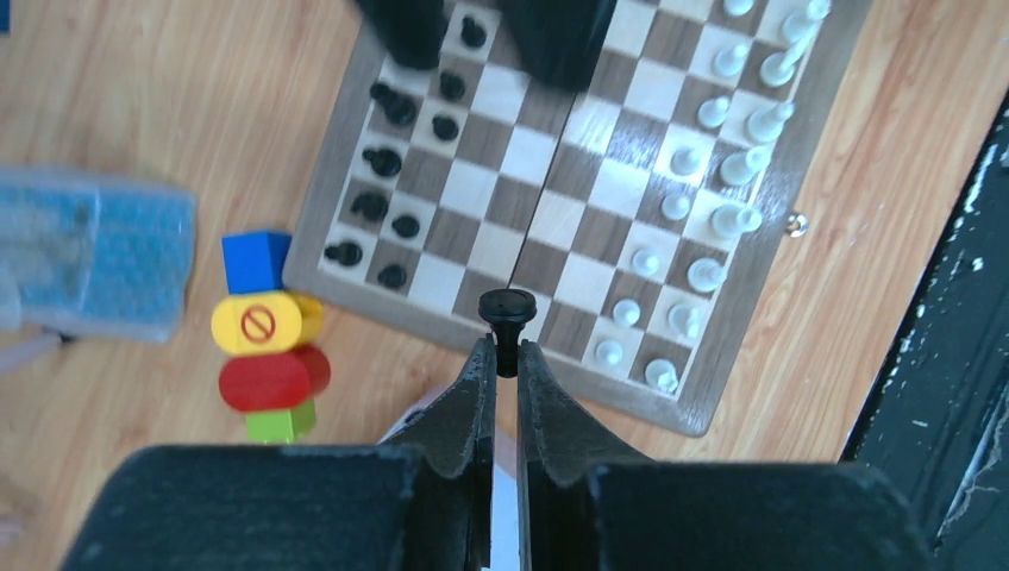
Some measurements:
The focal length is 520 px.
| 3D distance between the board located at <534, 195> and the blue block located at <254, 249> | 18.3 centimetres |
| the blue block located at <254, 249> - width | 3.7 centimetres |
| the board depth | 31.5 centimetres |
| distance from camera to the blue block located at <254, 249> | 32.8 centimetres |
